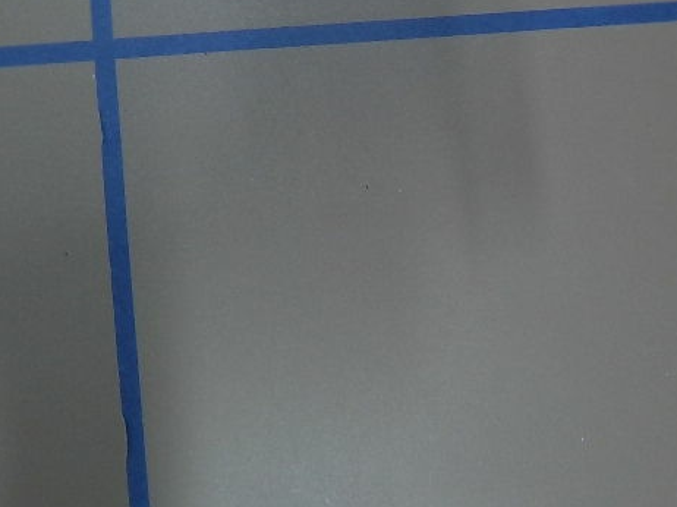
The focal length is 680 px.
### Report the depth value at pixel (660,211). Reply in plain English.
From where the picture was taken, pixel (660,211) is about 13.7 in away.

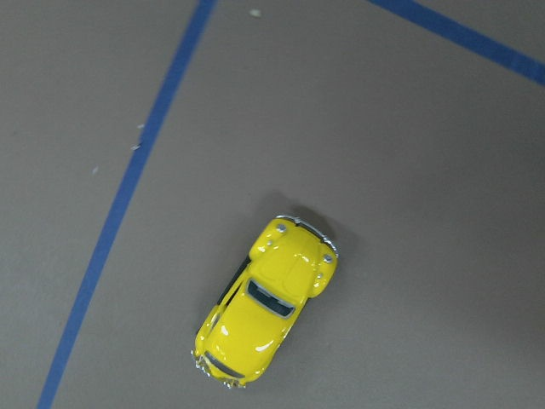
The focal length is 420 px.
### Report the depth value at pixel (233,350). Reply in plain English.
From where the picture was taken, pixel (233,350) is about 9.8 in away.

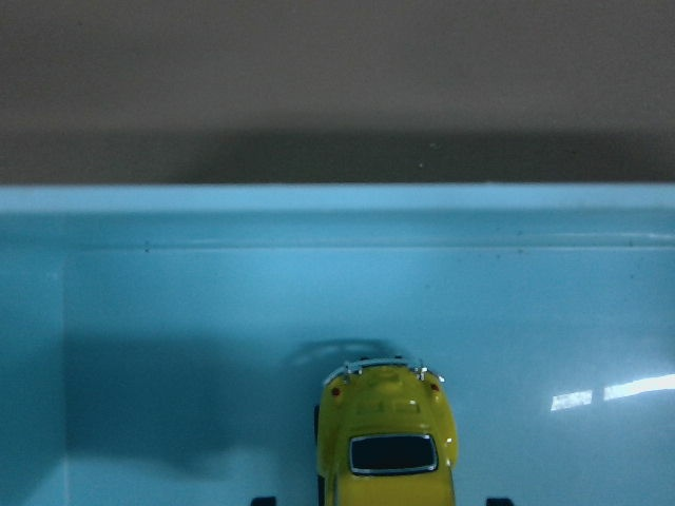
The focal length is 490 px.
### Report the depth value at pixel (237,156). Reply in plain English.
From where the picture was taken, pixel (237,156) is about 7.0 in away.

